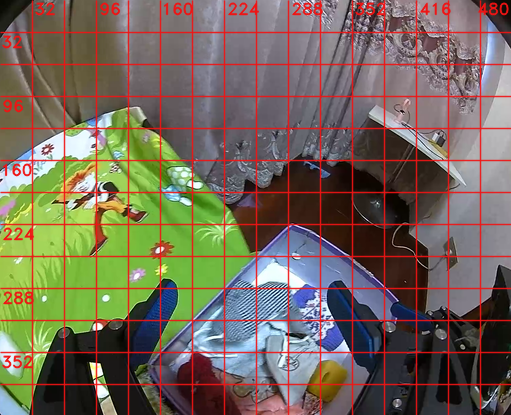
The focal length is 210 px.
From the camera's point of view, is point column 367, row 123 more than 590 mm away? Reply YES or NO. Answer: YES
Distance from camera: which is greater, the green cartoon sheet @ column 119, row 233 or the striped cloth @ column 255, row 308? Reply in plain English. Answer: The green cartoon sheet.
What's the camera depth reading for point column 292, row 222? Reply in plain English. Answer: The depth is 1225 mm.
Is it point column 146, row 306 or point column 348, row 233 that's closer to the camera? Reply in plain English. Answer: Point column 146, row 306 is nearer the lens.
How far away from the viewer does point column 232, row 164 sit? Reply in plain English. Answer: Maybe 918 mm.
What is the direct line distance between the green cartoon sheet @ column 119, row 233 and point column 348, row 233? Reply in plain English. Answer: 1260 mm or so.
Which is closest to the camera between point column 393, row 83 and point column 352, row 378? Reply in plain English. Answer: point column 352, row 378
